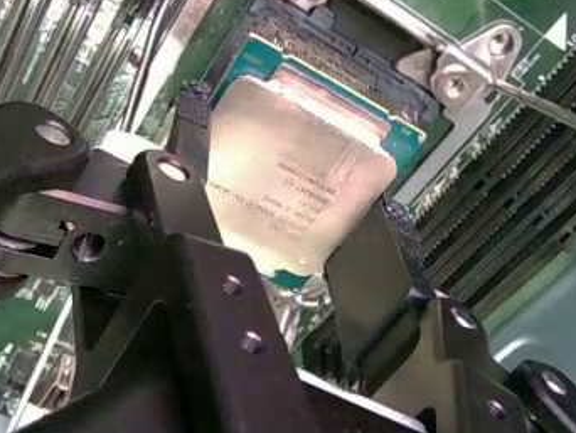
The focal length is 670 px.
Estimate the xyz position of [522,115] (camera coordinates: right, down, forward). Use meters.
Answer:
(0.057, -0.025, 0.168)

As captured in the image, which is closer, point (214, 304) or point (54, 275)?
point (214, 304)

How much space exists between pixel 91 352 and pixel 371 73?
0.093m

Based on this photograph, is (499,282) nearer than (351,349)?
No

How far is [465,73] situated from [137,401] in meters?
0.113

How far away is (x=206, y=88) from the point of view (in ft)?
0.475

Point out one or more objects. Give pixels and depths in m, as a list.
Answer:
- cpu [300,165]: 0.147 m

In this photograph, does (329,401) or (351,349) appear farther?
(351,349)

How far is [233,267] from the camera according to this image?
0.292ft

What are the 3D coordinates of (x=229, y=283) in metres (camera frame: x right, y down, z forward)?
(-0.008, 0.009, 0.086)

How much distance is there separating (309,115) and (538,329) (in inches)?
4.02

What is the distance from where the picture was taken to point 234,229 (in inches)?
6.10

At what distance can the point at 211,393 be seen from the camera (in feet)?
0.227

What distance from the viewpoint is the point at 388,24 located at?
152mm

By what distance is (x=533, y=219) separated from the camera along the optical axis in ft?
0.595

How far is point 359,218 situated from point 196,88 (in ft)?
0.155

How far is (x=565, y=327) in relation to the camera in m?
0.189

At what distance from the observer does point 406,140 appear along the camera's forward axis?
15.2cm
